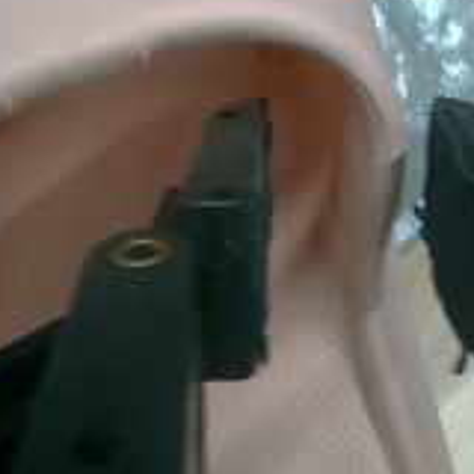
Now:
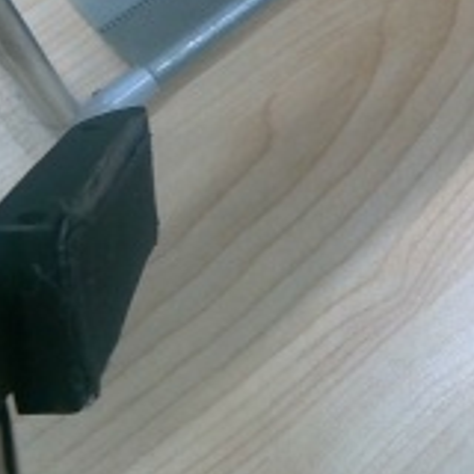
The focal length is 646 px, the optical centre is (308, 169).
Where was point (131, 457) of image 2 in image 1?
out of view
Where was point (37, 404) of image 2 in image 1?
on the gripper
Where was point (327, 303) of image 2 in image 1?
out of view
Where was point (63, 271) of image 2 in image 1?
on the gripper
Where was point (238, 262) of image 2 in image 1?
out of view
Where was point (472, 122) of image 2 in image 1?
out of view
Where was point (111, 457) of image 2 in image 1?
out of view
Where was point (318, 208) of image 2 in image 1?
out of view
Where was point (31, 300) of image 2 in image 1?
on the gripper
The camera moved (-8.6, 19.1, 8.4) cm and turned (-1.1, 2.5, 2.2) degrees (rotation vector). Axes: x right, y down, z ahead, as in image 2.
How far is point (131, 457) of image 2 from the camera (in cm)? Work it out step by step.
Same point in image 1: out of view, so can't triangulate
Depth ≈ 18.6 cm
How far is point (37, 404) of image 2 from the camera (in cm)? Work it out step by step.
Same point in image 1: it moves with the camera, so can't triangulate
Depth ≈ 7.9 cm
